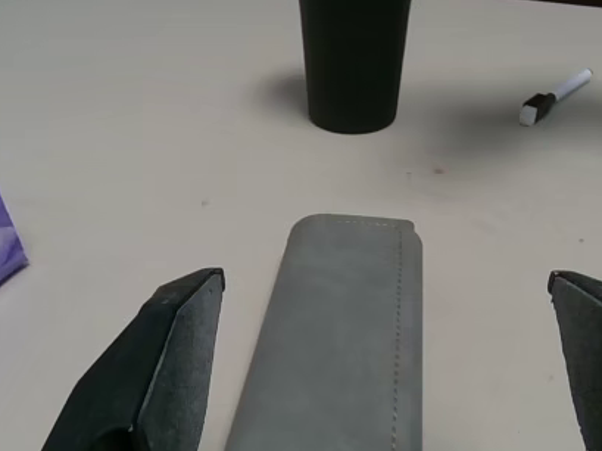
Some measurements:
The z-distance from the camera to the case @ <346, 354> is 19.0 cm.
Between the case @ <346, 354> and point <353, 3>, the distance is 21.3 cm.
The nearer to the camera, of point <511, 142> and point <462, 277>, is point <462, 277>.
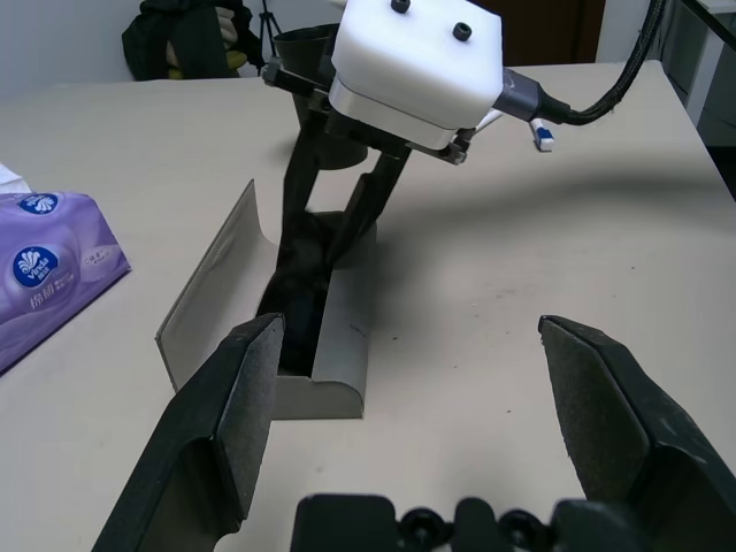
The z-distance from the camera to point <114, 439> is 20.7 cm.
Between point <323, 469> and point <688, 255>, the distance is 24.3 cm.
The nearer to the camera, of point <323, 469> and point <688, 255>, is point <323, 469>.
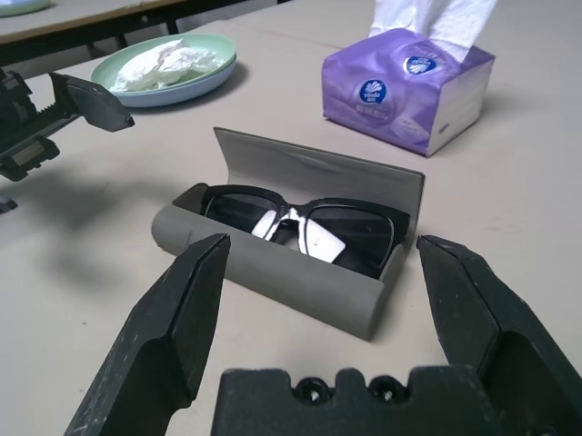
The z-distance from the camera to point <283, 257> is 19.8 cm.
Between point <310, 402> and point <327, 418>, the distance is 0.6 cm.
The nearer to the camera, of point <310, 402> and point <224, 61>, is point <310, 402>.
